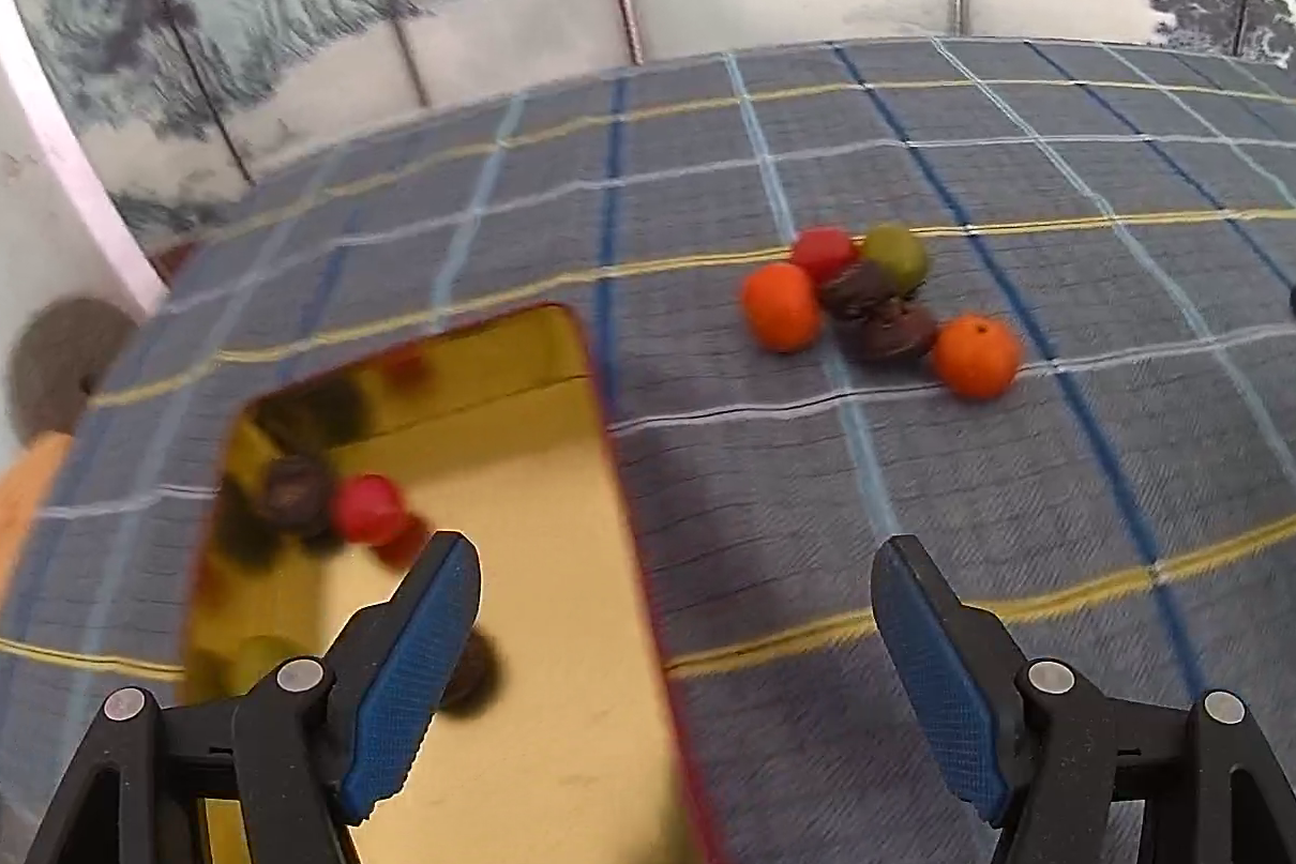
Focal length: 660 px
(1) If the image were rotated by 180 degrees, would the small red fruit seen at (368, 510) lie to the right or left of the green fruit seen at (892, 243)?
Solution: Right.
(2) To drag the smaller orange fruit seen at (779, 302) away from the small red fruit seen at (368, 510), should I pull it leftward in the picture?
Solution: No.
